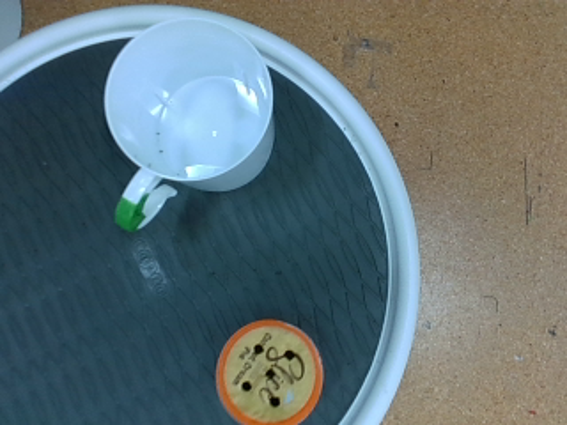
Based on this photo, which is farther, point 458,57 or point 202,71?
point 458,57

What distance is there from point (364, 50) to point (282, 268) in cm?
27.6

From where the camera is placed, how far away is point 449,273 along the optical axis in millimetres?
480

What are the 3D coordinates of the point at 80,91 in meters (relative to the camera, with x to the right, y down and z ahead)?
(-0.124, -0.071, 0.320)

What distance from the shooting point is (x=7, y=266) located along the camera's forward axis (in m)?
0.311

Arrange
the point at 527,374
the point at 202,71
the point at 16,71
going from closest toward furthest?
1. the point at 202,71
2. the point at 16,71
3. the point at 527,374

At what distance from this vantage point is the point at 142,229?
31.3cm

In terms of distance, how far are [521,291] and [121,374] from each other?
1.130ft

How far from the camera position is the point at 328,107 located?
314mm

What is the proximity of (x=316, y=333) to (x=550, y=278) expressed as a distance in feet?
0.908

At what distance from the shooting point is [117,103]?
24.4 cm

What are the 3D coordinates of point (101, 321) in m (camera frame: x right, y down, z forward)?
(-0.107, 0.062, 0.308)

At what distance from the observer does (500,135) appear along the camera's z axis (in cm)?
49.5

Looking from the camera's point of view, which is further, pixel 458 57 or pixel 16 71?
pixel 458 57

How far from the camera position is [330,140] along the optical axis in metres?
0.316

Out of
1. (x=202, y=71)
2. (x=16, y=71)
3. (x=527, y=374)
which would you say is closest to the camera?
(x=202, y=71)

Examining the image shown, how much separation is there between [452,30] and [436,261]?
8.43 inches

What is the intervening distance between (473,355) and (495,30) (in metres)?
0.296

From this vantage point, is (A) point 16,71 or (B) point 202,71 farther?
(A) point 16,71

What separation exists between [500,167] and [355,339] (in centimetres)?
26.8

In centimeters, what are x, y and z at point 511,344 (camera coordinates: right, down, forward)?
(18.9, 11.5, 47.3)

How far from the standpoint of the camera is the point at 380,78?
501 mm

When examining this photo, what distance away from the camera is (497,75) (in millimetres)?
502
